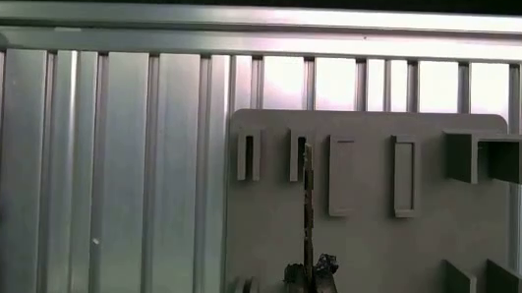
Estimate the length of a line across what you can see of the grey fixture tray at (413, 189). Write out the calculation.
Actual size ≈ 21.0 cm
Edge pixels: (227, 216), (508, 222)
Size in pixels = √((508 − 227)² + (222 − 216)²) = 281 px
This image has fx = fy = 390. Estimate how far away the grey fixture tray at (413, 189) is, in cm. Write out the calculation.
Distance from the camera = focal length × actual size / size in pixels = 390 × 21.0 / 281 = 29.1 cm
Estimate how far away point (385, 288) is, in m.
0.29
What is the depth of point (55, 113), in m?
0.29
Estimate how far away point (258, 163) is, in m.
0.27
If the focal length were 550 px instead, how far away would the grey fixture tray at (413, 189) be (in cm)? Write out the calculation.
Distance from the camera = focal length × actual size / size in pixels = 550 × 21.0 / 281 = 41.1 cm
